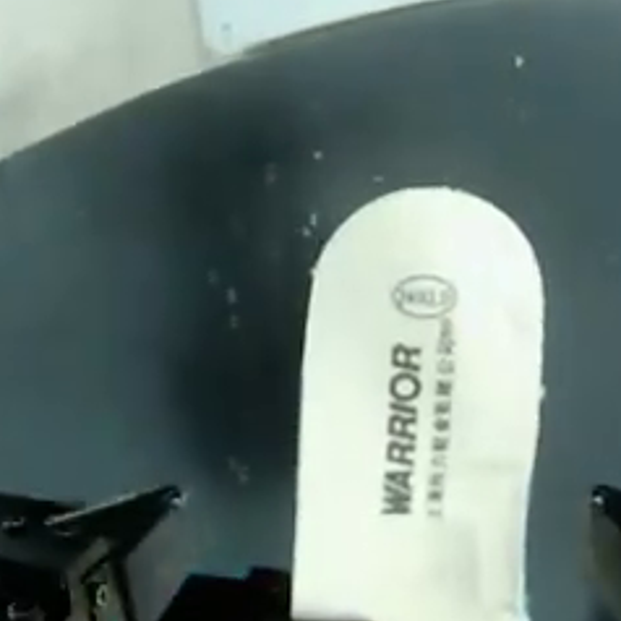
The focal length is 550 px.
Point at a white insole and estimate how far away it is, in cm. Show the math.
Position in the image: (421, 452)
Opposite edges: (295, 492), (528, 499)
Size in pixels = sqrt((528 - 295)**2 + (499 - 492)**2) = 233 px
Physical size ~ 6.8 cm
Depth = focal length * physical size / size in pixels = 550 * 6.8 / 233 = 16.1 cm
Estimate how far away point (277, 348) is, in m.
0.343
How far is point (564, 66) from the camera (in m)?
0.268
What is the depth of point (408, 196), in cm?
14.6
